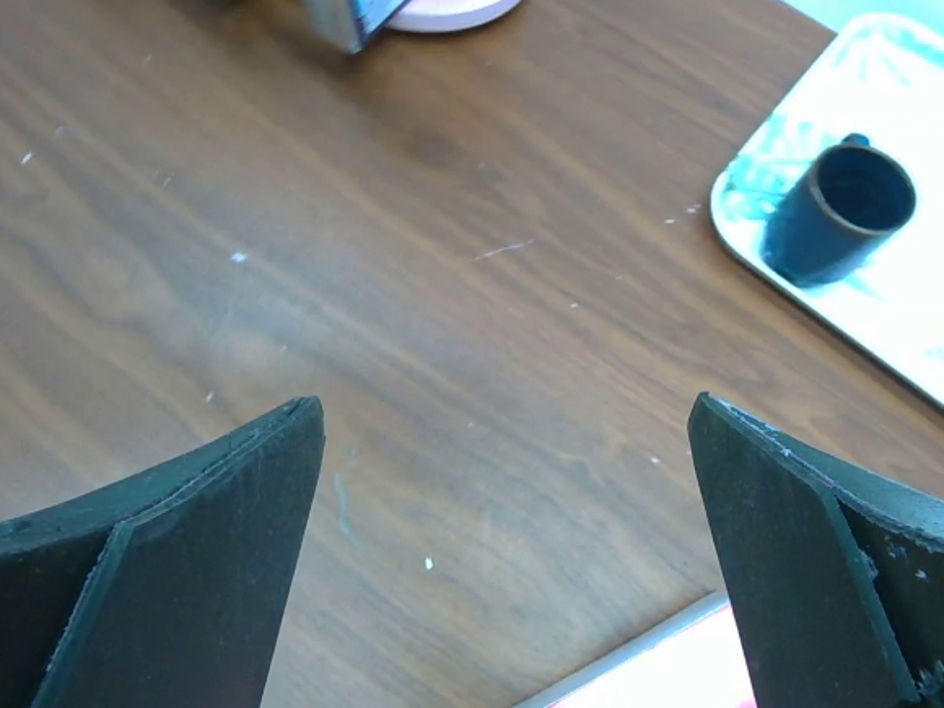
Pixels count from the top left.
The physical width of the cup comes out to six centimetres.
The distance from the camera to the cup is thirty-nine centimetres.
